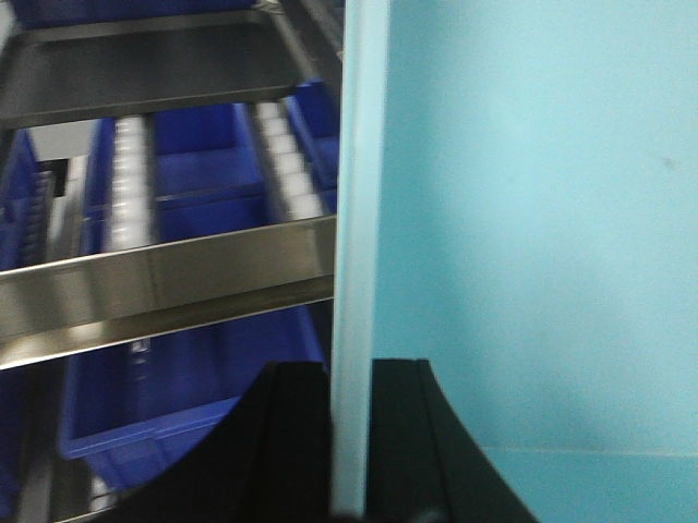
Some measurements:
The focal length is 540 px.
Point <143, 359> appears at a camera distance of 93.6 centimeters.
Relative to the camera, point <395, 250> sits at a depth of 18.2 centimeters.
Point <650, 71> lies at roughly 18.5 centimeters from the camera.
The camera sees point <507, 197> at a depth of 18.1 centimeters.
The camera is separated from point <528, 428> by 19.3 centimeters.
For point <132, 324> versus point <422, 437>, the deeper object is point <132, 324>.
